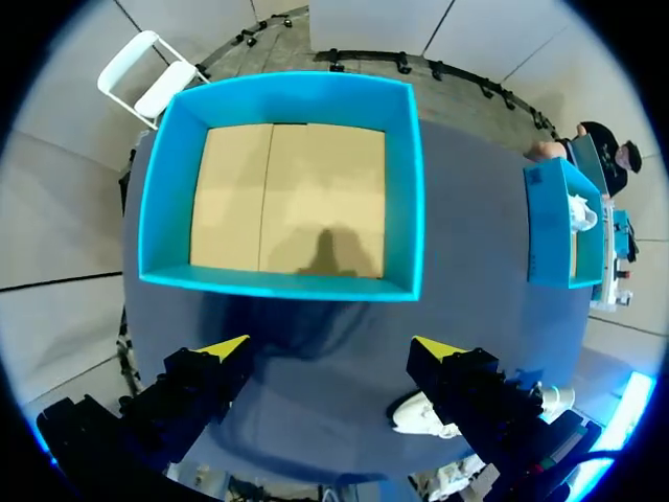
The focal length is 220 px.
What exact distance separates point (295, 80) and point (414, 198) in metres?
0.24

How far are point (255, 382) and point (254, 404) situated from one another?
6.5cm

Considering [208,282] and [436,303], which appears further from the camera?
[436,303]

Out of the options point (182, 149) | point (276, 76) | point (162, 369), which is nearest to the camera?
point (276, 76)

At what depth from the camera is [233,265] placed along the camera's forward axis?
36.3 centimetres

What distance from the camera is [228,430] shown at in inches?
14.76

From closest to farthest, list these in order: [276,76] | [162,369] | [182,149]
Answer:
[276,76] < [182,149] < [162,369]

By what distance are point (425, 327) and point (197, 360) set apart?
40.9 cm

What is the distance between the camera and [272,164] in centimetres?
36.0

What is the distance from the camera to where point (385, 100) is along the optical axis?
275 millimetres

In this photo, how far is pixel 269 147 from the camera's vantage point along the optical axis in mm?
358

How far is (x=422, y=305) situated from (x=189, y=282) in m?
0.38

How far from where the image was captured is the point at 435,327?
1.271 feet

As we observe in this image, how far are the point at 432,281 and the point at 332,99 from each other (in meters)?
0.36

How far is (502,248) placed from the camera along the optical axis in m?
0.39

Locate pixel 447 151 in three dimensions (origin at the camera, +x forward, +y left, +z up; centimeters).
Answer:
(37.9, -24.1, 21.9)

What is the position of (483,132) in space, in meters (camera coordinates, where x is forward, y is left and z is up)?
(1.183, -1.138, 0.935)

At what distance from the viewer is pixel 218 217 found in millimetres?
358

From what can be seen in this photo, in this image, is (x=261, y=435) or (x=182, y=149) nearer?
(x=182, y=149)

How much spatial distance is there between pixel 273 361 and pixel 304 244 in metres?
0.23

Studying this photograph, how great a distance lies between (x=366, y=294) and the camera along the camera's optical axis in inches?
9.36

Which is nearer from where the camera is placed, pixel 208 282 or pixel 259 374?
pixel 208 282

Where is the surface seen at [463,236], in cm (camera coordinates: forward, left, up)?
(38.5, -26.1, 3.8)
